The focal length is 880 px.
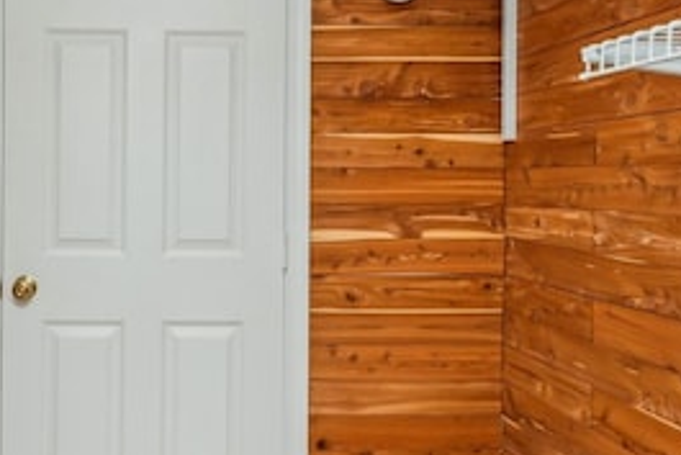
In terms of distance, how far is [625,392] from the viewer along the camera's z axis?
1.95m

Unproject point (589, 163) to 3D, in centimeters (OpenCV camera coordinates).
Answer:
(53, -14, 209)

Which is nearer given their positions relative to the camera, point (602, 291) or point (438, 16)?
point (602, 291)

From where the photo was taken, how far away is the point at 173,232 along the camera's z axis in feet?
7.64

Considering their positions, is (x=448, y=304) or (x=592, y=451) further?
(x=448, y=304)

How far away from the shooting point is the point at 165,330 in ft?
7.66

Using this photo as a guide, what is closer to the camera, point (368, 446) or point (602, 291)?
point (602, 291)

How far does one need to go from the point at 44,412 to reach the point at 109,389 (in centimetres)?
18

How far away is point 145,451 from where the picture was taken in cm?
233

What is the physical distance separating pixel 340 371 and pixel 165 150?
76 centimetres

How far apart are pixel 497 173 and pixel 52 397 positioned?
134 cm

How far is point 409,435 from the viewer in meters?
2.46

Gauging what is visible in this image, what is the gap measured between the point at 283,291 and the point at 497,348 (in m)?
0.60

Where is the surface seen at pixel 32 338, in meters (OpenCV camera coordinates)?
(-0.82, 0.30, 2.24)

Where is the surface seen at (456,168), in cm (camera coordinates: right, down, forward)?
(30, -16, 247)

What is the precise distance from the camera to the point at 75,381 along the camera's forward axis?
2.28m

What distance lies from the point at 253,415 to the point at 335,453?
0.24 m

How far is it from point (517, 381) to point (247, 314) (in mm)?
716

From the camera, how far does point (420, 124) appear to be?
96.1 inches

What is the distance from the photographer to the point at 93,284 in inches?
89.7

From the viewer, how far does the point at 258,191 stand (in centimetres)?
237
